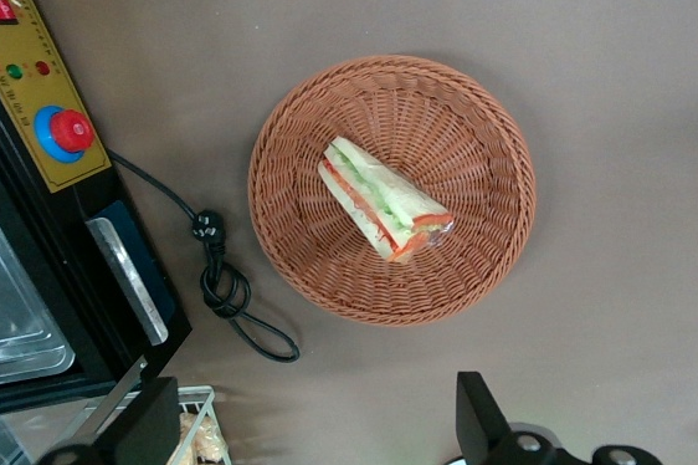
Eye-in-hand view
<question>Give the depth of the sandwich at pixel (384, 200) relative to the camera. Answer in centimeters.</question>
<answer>Around 44.6 cm</answer>
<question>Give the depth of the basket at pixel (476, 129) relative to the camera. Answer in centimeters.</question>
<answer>Around 49.8 cm</answer>
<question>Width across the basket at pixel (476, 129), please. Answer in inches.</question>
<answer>Around 11.4 in</answer>
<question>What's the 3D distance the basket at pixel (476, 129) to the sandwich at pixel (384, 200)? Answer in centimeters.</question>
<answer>Around 13.1 cm</answer>
